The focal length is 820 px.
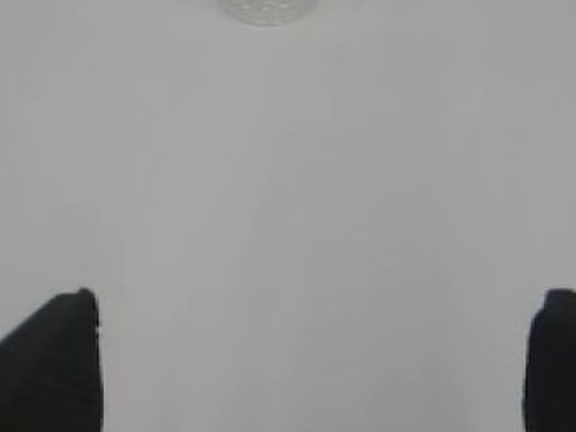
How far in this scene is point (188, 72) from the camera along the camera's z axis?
448 mm

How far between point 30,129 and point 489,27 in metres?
0.257

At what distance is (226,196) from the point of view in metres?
0.401

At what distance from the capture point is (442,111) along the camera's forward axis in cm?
42.5

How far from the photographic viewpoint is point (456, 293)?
1.205 ft

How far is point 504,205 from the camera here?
0.391 metres

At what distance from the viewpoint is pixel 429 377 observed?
34.7cm

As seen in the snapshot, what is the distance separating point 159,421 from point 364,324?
0.094m

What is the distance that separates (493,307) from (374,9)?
0.197 metres

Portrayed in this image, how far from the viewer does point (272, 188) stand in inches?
15.84

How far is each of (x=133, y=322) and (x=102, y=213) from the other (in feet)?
0.203

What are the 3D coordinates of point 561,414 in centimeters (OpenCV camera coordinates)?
(3.5, 2.5, 10.6)

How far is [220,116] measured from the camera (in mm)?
430

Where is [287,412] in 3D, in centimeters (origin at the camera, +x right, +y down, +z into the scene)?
(0.0, 7.9, 34.3)

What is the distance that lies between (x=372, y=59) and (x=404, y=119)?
47mm

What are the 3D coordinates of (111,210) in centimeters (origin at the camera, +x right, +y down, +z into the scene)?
(-8.5, -0.3, 40.1)

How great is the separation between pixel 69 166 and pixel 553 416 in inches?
13.53

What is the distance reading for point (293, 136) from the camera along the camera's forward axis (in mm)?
420
